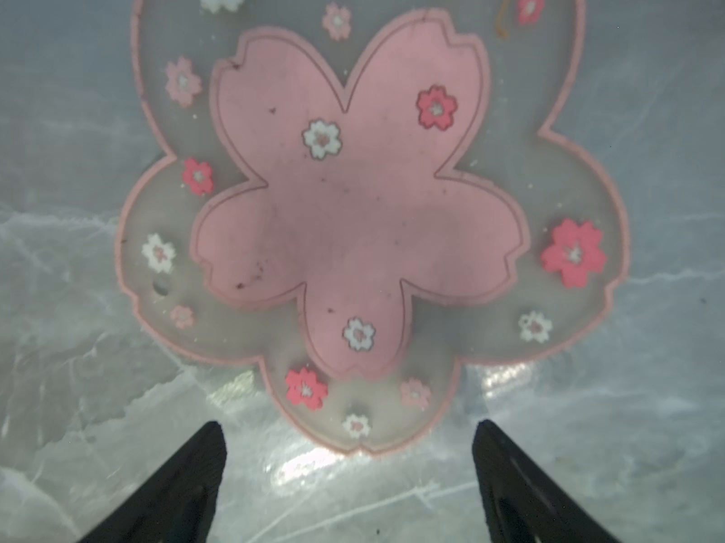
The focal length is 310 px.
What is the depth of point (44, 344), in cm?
11.4
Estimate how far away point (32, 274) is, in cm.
10.8
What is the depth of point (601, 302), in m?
0.091
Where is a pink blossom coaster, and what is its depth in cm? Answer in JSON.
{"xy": [363, 238], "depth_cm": 9.4}
